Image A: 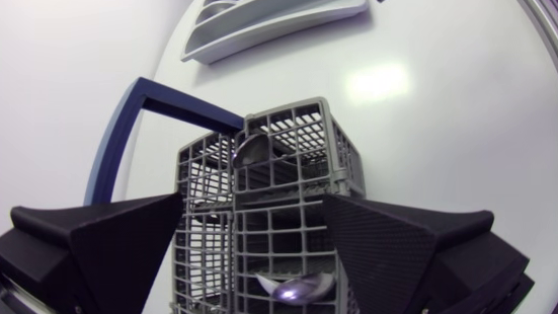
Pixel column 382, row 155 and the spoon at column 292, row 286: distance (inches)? Close to 6.8 inches.
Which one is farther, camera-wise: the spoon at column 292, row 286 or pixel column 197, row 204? My answer is pixel column 197, row 204.
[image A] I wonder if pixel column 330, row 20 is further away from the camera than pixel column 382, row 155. yes
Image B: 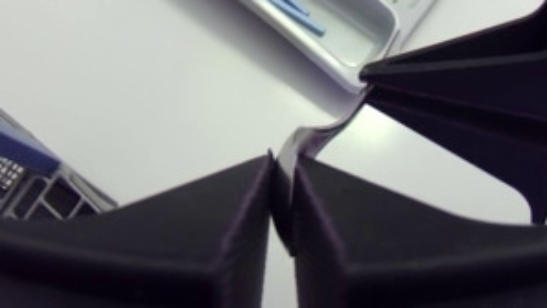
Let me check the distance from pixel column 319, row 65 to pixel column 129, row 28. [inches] Roughly 6.9 inches.
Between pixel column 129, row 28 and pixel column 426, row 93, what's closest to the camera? It's pixel column 426, row 93.
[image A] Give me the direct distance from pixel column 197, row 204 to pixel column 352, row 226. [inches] Roughly 5.2 inches.
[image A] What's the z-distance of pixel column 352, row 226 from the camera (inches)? About 3.3 inches from the camera.
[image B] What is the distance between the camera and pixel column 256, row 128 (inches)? It's about 13.2 inches away.
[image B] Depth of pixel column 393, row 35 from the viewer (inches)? It's roughly 13.1 inches from the lens.
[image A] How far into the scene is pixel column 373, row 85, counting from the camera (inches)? It's 9.7 inches away.
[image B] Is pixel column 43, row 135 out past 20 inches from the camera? no
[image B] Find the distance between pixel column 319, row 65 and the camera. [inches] About 12.8 inches from the camera.
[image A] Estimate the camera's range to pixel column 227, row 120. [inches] I'd estimate 6.0 inches.
